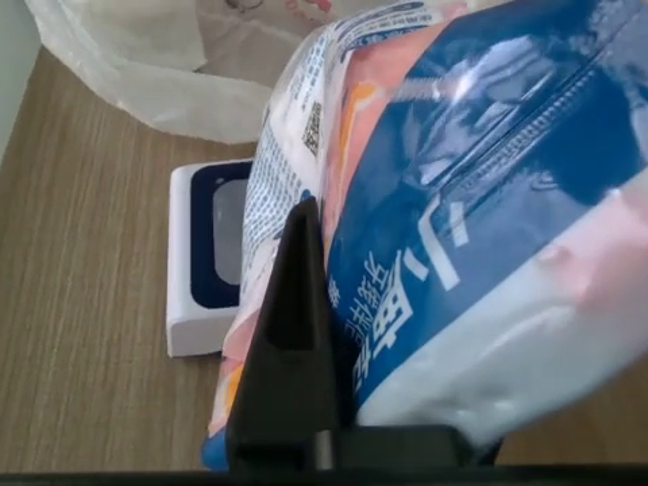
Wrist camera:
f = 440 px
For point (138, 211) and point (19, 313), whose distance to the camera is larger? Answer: The farther one is point (138, 211).
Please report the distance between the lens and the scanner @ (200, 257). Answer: Somewhere near 9.3 inches.
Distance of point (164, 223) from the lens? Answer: Roughly 11.6 inches from the viewpoint.
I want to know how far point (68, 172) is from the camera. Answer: Close to 11.6 inches.
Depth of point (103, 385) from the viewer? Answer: Depth: 9.3 inches.
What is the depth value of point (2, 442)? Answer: 8.3 inches, roughly.
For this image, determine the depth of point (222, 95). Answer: 11.1 inches from the camera.
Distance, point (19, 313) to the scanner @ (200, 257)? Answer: My estimate is 4.6 inches.
